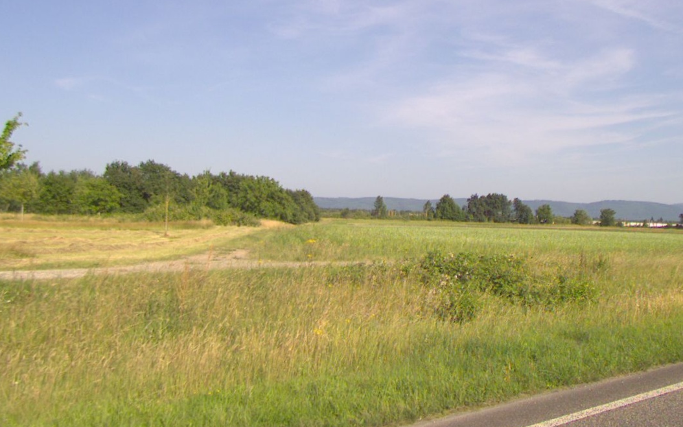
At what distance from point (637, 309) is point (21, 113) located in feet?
53.8

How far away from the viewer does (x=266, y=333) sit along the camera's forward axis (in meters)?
9.25

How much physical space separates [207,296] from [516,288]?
725 cm

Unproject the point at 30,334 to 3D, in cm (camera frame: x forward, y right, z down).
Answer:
(793, -382, 144)

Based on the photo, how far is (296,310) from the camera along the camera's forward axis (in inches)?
436

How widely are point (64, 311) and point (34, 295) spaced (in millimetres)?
499

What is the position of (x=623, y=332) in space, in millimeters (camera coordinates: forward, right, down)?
(9786, 4352, 1775)

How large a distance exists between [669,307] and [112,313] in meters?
10.7

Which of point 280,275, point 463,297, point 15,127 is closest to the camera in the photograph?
point 463,297

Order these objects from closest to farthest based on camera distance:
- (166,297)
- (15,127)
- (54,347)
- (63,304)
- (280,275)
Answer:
(54,347) → (63,304) → (166,297) → (280,275) → (15,127)

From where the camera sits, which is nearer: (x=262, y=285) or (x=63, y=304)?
(x=63, y=304)

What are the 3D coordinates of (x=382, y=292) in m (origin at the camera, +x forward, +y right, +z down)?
(12.49, 0.81, 1.49)

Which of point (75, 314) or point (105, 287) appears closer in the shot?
point (75, 314)

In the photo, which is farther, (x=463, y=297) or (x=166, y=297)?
(x=463, y=297)

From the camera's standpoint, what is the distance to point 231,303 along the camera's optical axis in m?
10.4

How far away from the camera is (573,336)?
33.0 ft

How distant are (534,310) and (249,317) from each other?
651 cm

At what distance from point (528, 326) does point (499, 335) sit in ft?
3.67

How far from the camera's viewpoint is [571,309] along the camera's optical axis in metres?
12.9

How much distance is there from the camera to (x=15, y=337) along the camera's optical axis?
25.7 feet

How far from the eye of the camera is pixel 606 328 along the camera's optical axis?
32.3 ft

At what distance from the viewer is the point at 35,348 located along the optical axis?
7.31 m

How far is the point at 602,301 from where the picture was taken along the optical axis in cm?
1365
